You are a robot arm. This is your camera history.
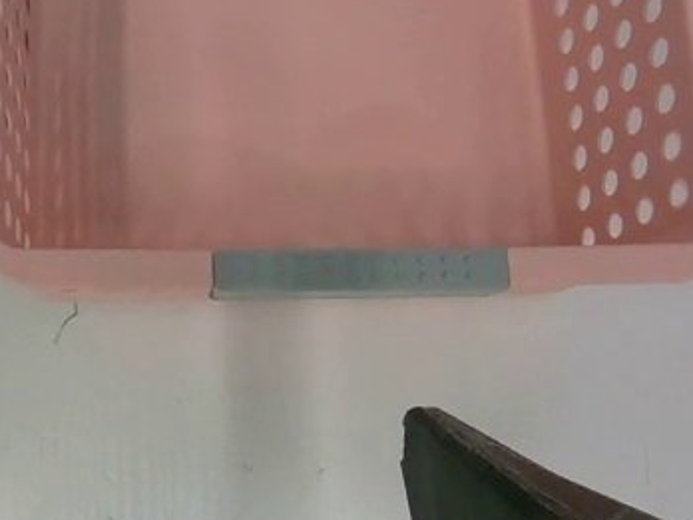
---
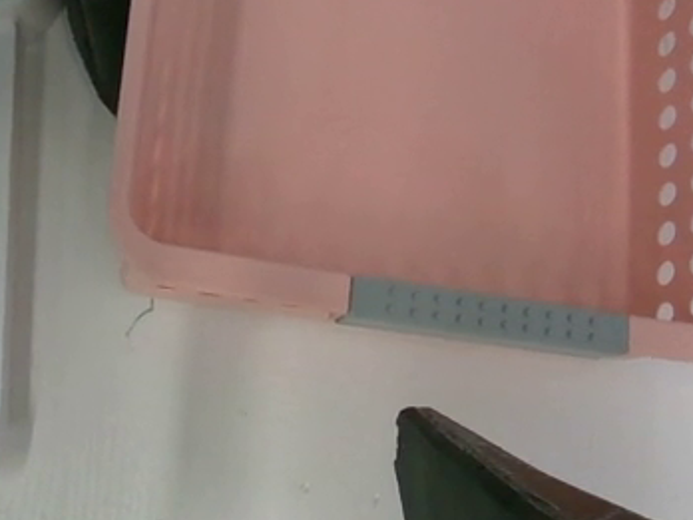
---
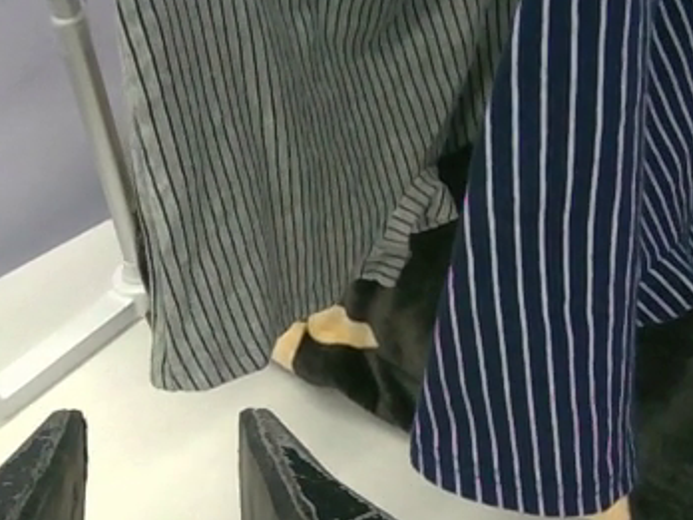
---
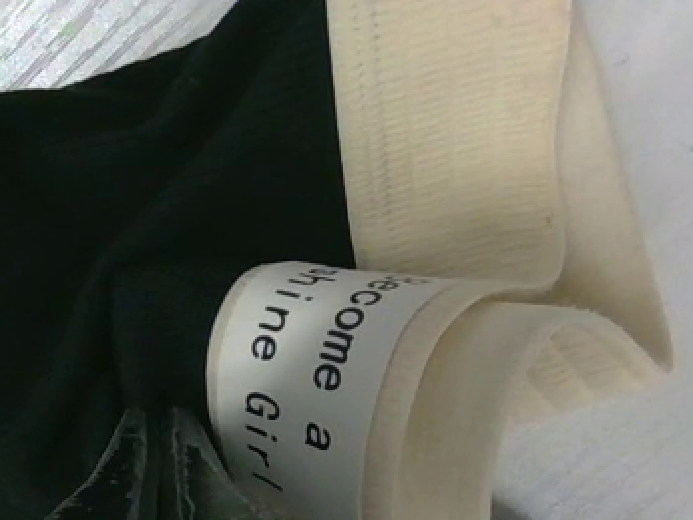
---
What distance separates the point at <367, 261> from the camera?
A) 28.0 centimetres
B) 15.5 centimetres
B) 15.5 centimetres
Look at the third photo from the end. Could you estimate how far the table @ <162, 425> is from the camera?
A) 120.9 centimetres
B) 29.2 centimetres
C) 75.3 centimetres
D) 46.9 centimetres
B) 29.2 centimetres
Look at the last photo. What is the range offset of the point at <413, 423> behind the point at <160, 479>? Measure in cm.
2.7 centimetres.
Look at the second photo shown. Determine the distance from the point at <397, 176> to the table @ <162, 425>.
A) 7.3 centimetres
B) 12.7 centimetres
B) 12.7 centimetres
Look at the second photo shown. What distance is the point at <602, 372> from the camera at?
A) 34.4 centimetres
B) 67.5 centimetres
A) 34.4 centimetres
